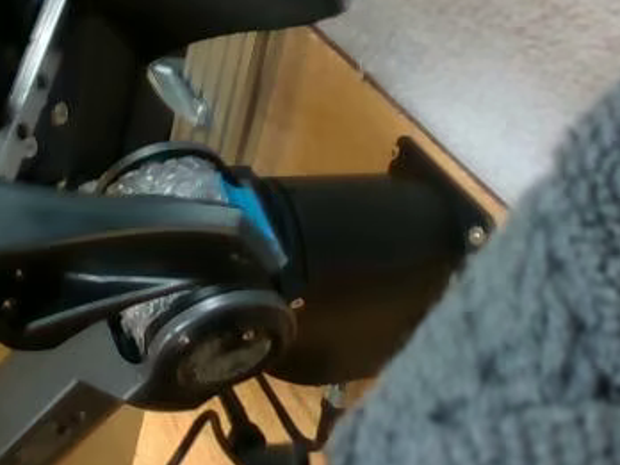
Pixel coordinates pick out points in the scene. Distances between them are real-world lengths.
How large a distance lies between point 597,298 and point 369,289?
318mm

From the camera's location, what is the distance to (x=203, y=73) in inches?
25.96

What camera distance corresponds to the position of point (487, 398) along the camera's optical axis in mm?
97

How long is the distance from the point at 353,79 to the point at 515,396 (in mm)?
450

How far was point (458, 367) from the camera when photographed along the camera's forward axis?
0.332 ft

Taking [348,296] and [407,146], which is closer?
[348,296]

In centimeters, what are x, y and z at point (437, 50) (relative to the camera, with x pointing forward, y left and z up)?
(48.6, -5.7, 8.1)

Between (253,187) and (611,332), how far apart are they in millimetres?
294

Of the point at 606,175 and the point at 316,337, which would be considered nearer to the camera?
the point at 606,175

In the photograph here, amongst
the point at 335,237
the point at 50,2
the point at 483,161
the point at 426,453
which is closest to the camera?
the point at 426,453

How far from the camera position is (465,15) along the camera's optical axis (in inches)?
18.42

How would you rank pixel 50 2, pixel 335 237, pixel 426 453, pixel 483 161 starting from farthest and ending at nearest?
pixel 483 161 → pixel 335 237 → pixel 50 2 → pixel 426 453

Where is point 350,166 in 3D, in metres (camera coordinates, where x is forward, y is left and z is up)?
(0.547, -0.020, 0.033)

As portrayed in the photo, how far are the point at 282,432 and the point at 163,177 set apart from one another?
0.917 feet

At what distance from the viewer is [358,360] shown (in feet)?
1.530

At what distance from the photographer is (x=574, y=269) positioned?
0.106 meters

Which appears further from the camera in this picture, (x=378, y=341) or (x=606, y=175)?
(x=378, y=341)

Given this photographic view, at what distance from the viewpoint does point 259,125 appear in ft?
2.042

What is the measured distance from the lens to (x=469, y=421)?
95 millimetres

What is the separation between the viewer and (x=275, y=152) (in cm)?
61.1

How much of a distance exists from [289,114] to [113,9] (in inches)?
11.76

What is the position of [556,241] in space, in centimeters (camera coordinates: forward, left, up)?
(10.9, -2.5, -0.1)
